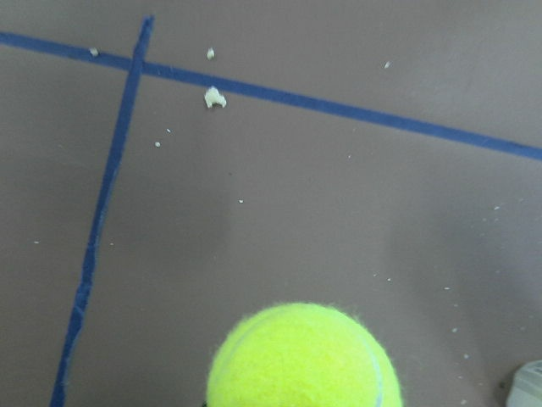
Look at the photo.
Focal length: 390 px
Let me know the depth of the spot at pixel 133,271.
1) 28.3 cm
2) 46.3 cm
1) 28.3 cm
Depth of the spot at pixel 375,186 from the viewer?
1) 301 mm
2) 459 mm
1) 301 mm
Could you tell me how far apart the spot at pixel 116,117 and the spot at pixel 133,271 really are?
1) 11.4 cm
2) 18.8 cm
1) 11.4 cm
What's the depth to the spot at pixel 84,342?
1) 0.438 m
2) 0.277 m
2) 0.277 m
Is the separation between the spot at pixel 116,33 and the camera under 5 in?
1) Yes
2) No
2) No
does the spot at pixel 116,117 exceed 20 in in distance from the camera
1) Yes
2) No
2) No
